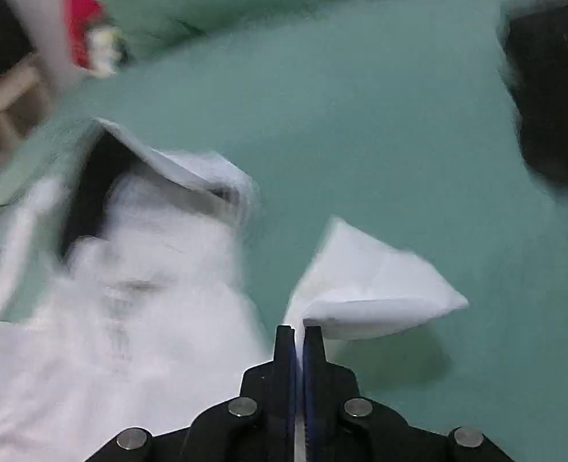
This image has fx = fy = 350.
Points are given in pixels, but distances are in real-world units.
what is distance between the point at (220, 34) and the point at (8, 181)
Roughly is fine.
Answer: 62 cm
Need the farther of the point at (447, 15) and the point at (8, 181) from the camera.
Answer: the point at (8, 181)
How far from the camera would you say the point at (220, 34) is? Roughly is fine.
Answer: 78 cm
